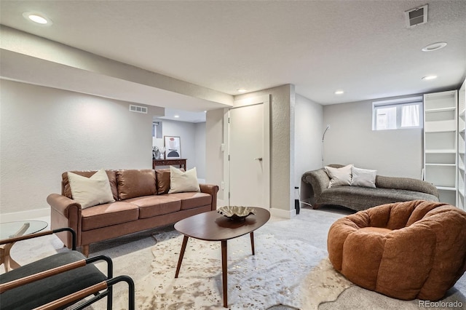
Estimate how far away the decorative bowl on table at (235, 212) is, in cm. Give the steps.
Opposite edges: (217, 212), (254, 213)
True size ~ 36.9 cm
Size in pixels = sqrt((254 - 217)**2 + (213 - 212)**2) = 37 px
Focal length ~ 220 px
Distance from the camera = focal length * true size / size in pixels = 220 * 36.9 / 37 = 219.4 cm
